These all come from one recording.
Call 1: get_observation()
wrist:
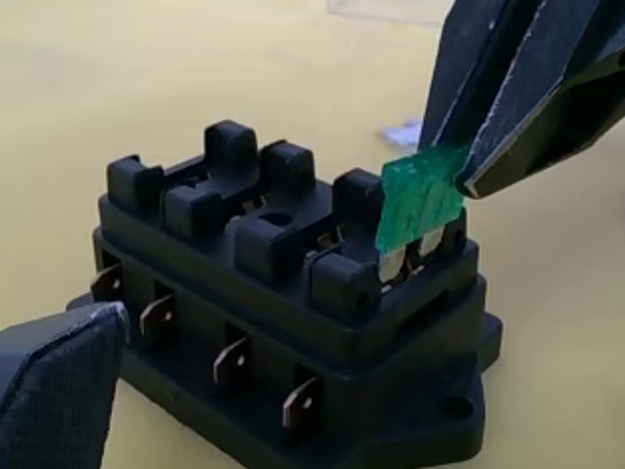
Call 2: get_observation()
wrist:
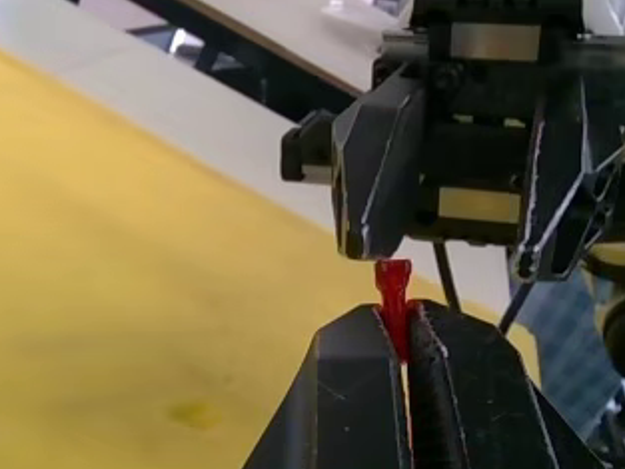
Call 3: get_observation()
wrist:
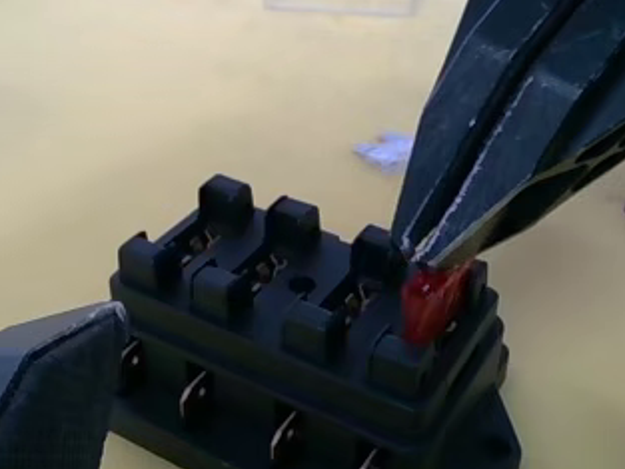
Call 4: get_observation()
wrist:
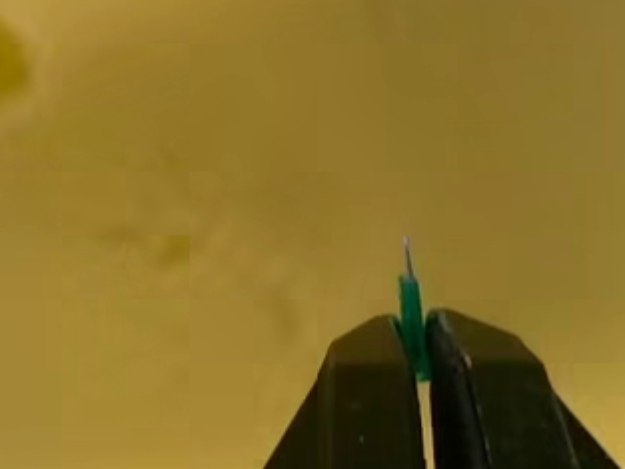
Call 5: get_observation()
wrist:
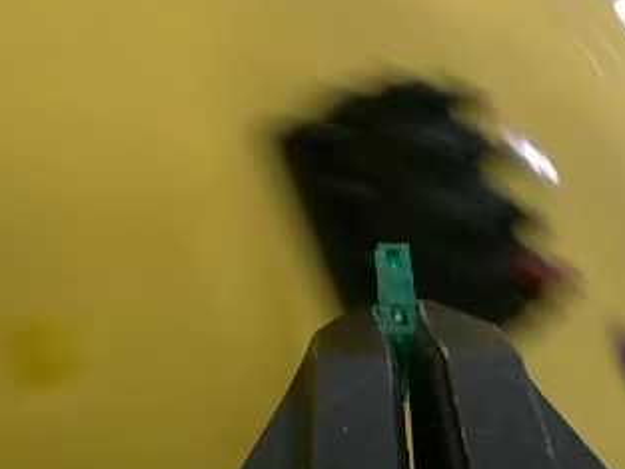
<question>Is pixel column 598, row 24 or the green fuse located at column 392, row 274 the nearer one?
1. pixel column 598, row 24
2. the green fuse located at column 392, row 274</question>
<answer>2</answer>
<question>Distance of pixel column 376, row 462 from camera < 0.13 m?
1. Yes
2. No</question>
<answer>1</answer>
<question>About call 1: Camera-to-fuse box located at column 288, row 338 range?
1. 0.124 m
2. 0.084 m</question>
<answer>1</answer>
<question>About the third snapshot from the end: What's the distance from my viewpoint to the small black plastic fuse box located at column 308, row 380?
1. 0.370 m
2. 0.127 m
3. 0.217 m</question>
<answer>2</answer>
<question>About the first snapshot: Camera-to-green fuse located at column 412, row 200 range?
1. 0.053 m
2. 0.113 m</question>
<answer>2</answer>
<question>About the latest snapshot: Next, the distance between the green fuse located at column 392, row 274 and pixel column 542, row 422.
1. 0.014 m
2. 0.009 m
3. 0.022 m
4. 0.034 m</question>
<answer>4</answer>
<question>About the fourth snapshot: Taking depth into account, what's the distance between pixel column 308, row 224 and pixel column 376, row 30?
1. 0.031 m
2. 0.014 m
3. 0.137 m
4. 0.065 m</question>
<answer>1</answer>
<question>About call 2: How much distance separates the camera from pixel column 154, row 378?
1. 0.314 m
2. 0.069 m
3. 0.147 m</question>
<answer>1</answer>
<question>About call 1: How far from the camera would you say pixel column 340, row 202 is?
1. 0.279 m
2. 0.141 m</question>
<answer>2</answer>
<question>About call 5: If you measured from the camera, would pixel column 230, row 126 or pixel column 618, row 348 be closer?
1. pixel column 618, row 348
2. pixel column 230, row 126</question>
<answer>2</answer>
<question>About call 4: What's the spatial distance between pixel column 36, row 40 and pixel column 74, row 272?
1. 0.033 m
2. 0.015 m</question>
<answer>1</answer>
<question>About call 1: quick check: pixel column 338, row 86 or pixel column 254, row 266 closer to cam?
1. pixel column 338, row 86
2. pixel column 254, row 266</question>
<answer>2</answer>
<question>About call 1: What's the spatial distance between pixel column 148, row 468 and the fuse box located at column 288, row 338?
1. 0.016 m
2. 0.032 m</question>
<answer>2</answer>
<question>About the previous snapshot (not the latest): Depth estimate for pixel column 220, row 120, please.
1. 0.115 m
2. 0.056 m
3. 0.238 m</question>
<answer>1</answer>
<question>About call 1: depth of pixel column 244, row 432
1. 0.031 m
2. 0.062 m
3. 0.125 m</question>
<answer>3</answer>
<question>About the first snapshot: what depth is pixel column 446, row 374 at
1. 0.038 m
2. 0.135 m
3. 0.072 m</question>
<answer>2</answer>
